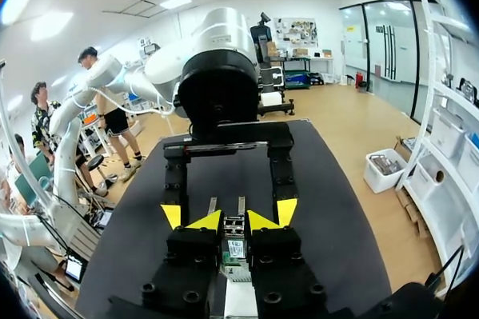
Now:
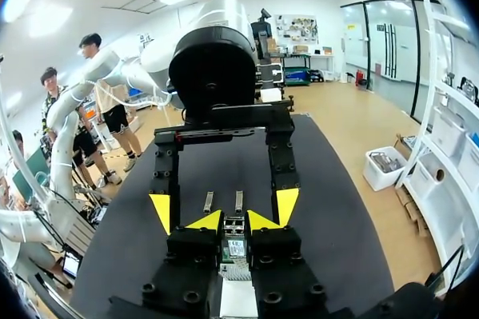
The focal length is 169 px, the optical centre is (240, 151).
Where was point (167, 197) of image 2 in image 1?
[178, 207]
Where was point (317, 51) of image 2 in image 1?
[316, 54]
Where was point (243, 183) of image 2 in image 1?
[245, 188]
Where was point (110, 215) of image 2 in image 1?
[116, 220]
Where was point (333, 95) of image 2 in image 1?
[333, 98]
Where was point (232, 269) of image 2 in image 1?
[238, 271]
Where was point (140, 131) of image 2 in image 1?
[141, 135]
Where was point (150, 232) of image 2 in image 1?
[155, 236]
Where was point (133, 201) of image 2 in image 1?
[138, 207]
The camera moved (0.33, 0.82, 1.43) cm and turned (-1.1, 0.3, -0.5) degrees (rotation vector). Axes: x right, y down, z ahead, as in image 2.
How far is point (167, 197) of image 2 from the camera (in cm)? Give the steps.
In image 1: (178, 207)
Lens distortion: too large to triangulate
Depth by eye ≈ 13.0 cm
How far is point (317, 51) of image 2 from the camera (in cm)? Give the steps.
In image 1: (316, 54)
Lens distortion: too large to triangulate
Depth by eye ≈ 288.6 cm
